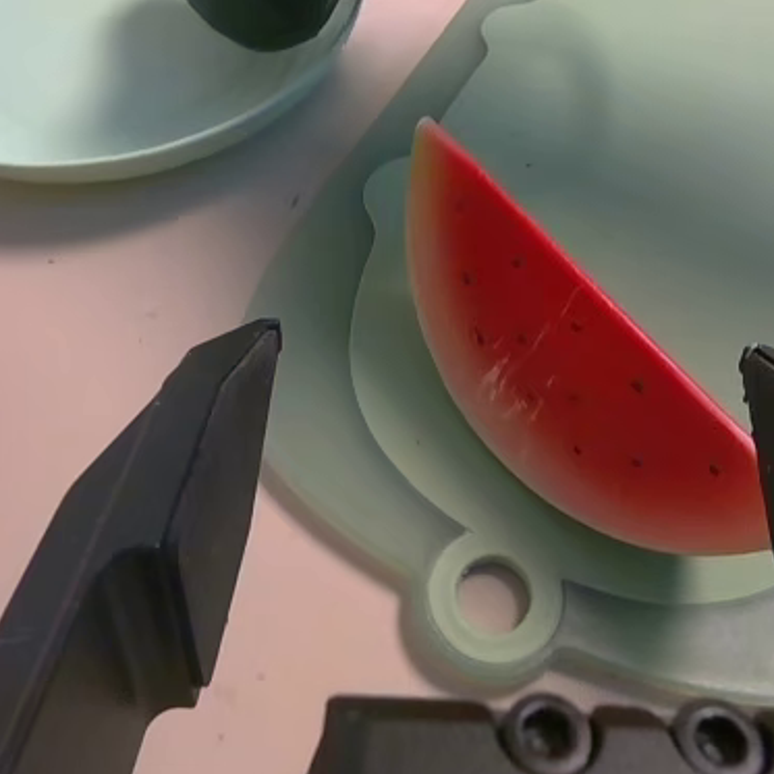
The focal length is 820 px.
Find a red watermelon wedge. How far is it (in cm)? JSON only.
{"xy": [565, 389], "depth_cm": 18.1}
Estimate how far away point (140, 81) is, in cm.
29.1
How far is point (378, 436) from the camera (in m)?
0.215
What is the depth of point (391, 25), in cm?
31.5
